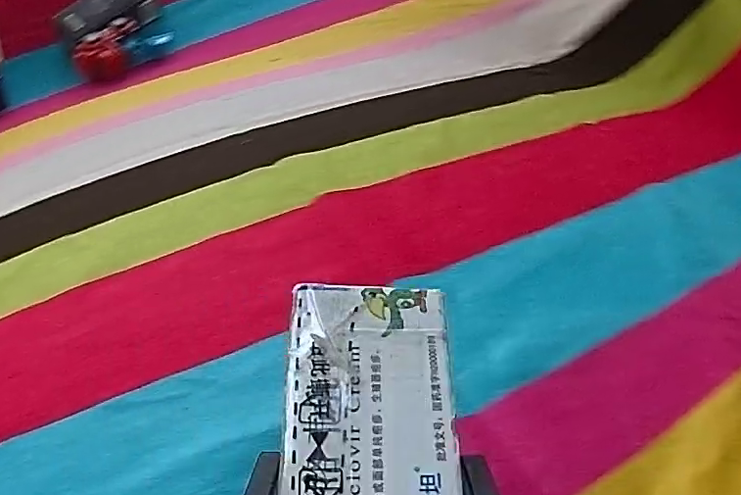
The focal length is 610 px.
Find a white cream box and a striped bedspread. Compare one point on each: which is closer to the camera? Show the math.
White cream box: at (366, 456), depth: about 10.6 cm
Striped bedspread: at (85, 341), depth: about 20.9 cm
Depths: 10.6 < 20.9
Answer: white cream box
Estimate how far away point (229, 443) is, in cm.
18.0
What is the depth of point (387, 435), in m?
0.108
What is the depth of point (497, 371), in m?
0.201
